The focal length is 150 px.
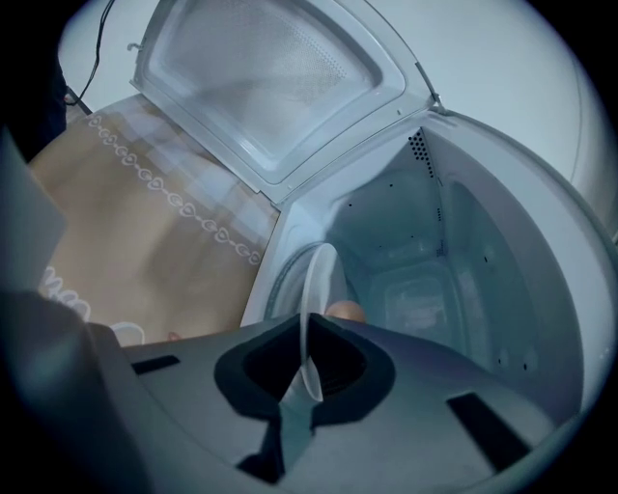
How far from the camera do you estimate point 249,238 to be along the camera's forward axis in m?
0.178

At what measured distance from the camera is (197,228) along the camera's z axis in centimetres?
13.2

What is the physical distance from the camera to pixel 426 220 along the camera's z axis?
7.23 inches

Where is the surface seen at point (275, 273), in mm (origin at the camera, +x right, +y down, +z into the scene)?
(-34, 29, 143)

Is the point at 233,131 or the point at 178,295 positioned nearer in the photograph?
the point at 178,295

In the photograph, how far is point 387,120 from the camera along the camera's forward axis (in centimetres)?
10.2

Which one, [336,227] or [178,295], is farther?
[336,227]

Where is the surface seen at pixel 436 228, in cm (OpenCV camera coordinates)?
(20.2, -2.7, 18.6)

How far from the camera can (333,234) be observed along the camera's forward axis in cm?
23.5

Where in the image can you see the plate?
[318, 281]

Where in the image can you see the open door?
[271,88]

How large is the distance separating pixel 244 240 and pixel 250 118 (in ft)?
0.485

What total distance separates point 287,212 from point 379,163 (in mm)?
126

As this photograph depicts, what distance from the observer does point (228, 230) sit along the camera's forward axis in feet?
0.525

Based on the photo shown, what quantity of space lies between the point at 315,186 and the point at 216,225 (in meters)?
0.127

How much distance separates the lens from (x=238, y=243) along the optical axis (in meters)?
0.166

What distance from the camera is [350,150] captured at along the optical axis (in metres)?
0.135

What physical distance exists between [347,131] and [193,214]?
182mm

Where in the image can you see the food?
(347, 312)

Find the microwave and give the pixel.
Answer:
(463,242)

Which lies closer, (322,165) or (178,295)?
(178,295)
